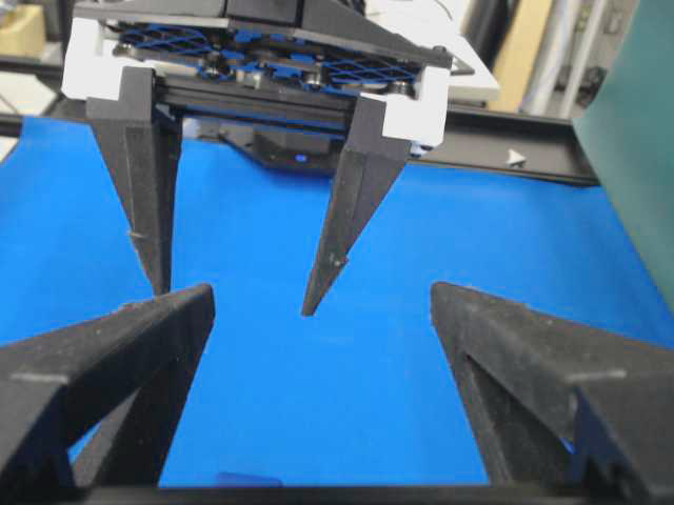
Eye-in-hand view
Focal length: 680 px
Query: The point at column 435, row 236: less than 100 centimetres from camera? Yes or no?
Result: Yes.
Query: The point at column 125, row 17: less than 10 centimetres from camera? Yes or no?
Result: No.
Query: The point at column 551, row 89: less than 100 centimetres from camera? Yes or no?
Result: No.
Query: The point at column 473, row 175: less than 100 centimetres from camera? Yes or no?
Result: Yes.
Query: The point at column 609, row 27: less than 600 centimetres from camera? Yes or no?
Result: Yes.
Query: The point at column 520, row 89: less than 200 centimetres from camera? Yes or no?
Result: No.
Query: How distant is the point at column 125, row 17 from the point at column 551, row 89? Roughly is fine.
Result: 271 centimetres.
